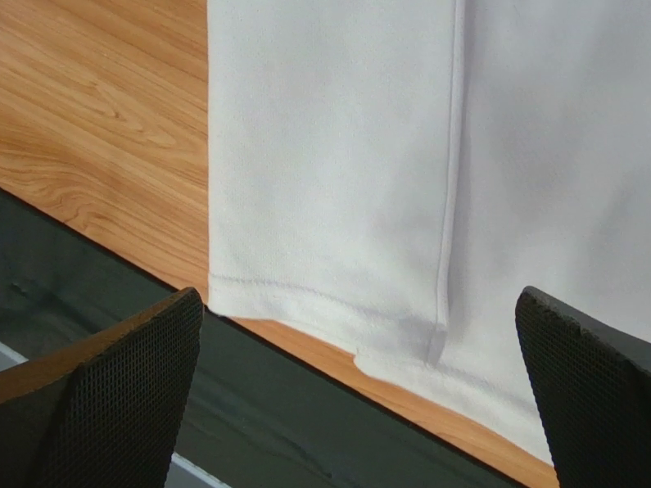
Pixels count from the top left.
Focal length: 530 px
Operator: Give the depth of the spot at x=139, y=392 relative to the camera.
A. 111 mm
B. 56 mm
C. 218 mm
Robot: A.
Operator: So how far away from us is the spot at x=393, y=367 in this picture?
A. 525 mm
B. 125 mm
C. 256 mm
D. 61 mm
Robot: C.
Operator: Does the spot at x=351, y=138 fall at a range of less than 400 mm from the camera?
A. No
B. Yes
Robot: B.
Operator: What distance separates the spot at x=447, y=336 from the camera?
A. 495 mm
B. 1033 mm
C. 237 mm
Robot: C.
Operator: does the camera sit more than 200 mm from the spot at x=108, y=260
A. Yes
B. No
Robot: A.
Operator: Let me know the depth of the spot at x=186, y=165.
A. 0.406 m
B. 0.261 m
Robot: B.
